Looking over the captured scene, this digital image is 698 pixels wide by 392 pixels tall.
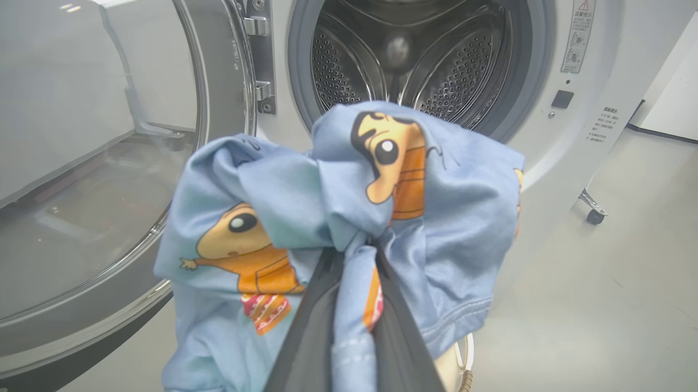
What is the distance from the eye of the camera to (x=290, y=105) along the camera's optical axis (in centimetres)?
26.9

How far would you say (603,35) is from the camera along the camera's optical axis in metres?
0.258

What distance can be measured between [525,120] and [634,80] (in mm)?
106

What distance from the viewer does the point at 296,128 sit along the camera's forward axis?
11.10 inches

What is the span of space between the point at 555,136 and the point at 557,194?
8.1cm

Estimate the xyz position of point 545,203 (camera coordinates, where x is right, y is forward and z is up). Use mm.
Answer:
(270, 362, -20)

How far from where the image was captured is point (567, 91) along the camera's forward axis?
29.4 centimetres

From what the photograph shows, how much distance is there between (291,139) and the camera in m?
0.289

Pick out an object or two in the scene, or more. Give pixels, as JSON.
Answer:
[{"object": "bunched blue printed garment", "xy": [338, 185]}]

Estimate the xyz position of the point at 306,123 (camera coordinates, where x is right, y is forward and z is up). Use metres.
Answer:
(-0.045, 0.283, 0.070)

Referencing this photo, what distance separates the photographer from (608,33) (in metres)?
0.256

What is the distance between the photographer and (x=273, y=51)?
0.240 metres

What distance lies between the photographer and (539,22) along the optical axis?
27.5 cm
